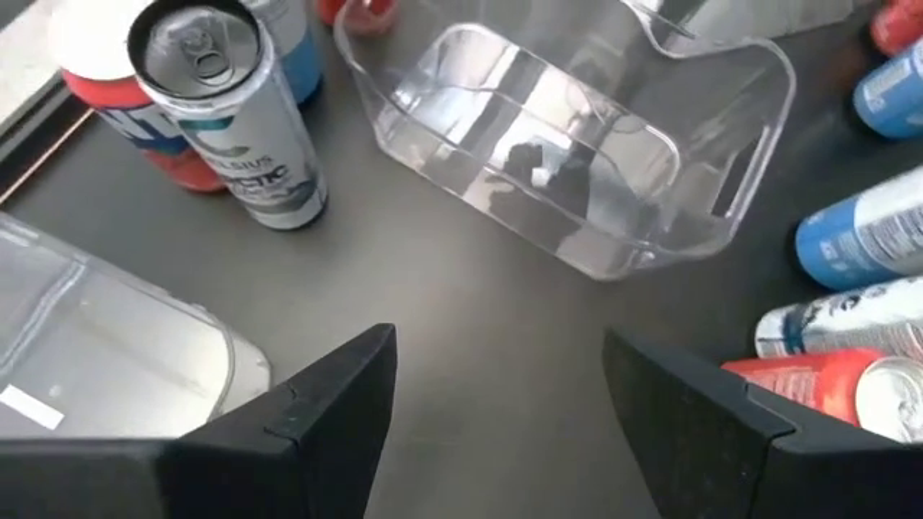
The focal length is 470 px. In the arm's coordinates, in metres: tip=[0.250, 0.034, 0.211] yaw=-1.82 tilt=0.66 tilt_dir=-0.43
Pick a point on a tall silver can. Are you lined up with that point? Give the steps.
Tall silver can: pixel (199, 43)
Spot straight below the gripper: (437, 386)
Error right in the picture ≈ -0.115 m
Error up in the picture ≈ 0.134 m
Picture right, in the arm's axes = (cos(yaw), sin(yaw)) = (cos(-1.82), sin(-1.82)) = (-0.247, -0.969)
Picture up, in the arm's axes = (-sin(yaw), cos(yaw)) = (0.969, -0.247)
Move = error right × picture right + error up × picture up = -0.115 × (-0.247, -0.969) + 0.134 × (0.969, -0.247) = (0.158, 0.078) m
Goal = tip + move = (0.250, 0.034) + (0.158, 0.078) = (0.408, 0.112) m
Distance to move = √(0.158² + 0.078²) = 0.176 m
Lined up (within 0.02 m)? 0.176 ≥ 0.02, so no
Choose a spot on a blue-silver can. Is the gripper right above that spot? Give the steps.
Blue-silver can: pixel (857, 238)
Spot straight below the gripper: (437, 386)
Error right in the picture ≈ 0.289 m
Error up in the picture ≈ 0.098 m
Picture right, in the arm's axes = (cos(yaw), sin(yaw)) = (cos(-1.82), sin(-1.82)) = (-0.247, -0.969)
Picture up, in the arm's axes = (-sin(yaw), cos(yaw)) = (0.969, -0.247)
Move = error right × picture right + error up × picture up = 0.289 × (-0.247, -0.969) + 0.098 × (0.969, -0.247) = (0.024, -0.304) m
Goal = tip + move = (0.250, 0.034) + (0.024, -0.304) = (0.274, -0.270) m
Distance to move = √(0.024² + (-0.304)²) = 0.305 m
Lined up (within 0.02 m)? 0.305 ≥ 0.02, so no
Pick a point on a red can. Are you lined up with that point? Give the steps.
Red can: pixel (88, 28)
Spot straight below the gripper: (437, 386)
Error right in the picture ≈ -0.183 m
Error up in the picture ≈ 0.164 m
Picture right, in the arm's axes = (cos(yaw), sin(yaw)) = (cos(-1.82), sin(-1.82)) = (-0.247, -0.969)
Picture up, in the arm's axes = (-sin(yaw), cos(yaw)) = (0.969, -0.247)
Move = error right × picture right + error up × picture up = -0.183 × (-0.247, -0.969) + 0.164 × (0.969, -0.247) = (0.204, 0.137) m
Goal = tip + move = (0.250, 0.034) + (0.204, 0.137) = (0.454, 0.171) m
Distance to move = √(0.204² + 0.137²) = 0.246 m
Lined up (within 0.02 m)? 0.246 ≥ 0.02, so no
